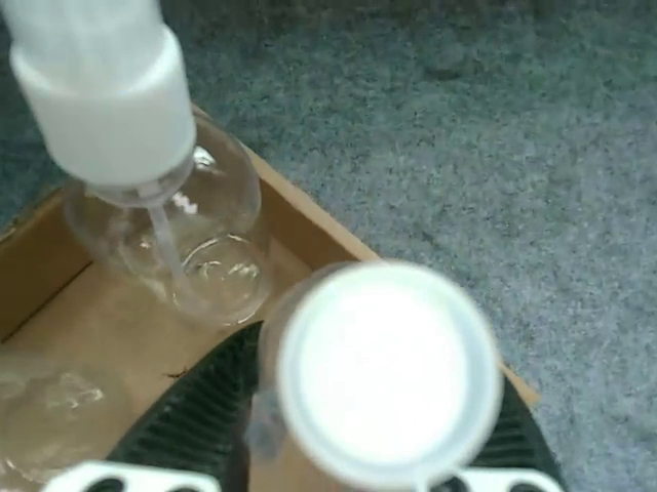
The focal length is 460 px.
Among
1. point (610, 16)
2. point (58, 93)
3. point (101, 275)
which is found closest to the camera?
point (58, 93)

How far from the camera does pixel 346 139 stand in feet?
0.664

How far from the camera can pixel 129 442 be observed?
80mm

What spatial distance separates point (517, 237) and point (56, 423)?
0.616 ft

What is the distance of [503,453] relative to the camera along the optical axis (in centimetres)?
8.3

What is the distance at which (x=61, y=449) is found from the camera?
0.155 metres

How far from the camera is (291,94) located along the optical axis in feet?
0.677

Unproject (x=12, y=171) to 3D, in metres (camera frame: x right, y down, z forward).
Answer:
(-0.131, -0.030, 0.185)

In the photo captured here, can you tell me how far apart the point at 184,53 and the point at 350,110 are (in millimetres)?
78

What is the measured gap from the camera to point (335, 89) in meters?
0.209

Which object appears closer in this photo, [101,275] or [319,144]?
[101,275]

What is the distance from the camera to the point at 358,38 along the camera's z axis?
0.715ft

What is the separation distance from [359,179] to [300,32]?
78 millimetres

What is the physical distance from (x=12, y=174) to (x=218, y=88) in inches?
3.51

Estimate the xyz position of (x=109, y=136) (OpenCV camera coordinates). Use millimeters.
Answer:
(-35, -17, 71)

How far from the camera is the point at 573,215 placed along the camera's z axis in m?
0.202

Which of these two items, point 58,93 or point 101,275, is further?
point 101,275

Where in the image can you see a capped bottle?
[382, 374]
